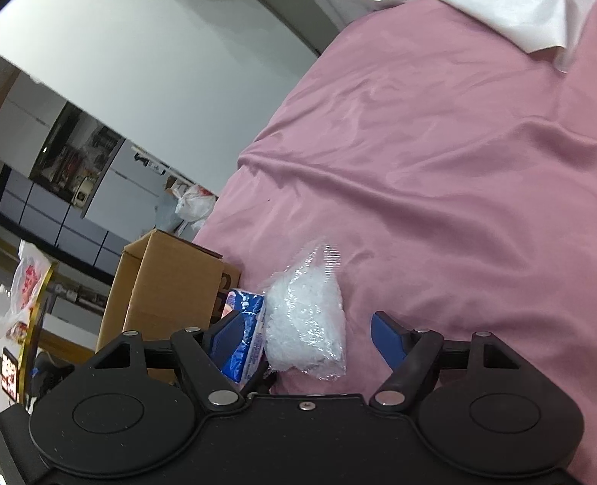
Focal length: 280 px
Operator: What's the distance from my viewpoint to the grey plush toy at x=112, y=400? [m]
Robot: Not in this picture.
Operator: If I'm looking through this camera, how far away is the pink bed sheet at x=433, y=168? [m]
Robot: 0.15 m.
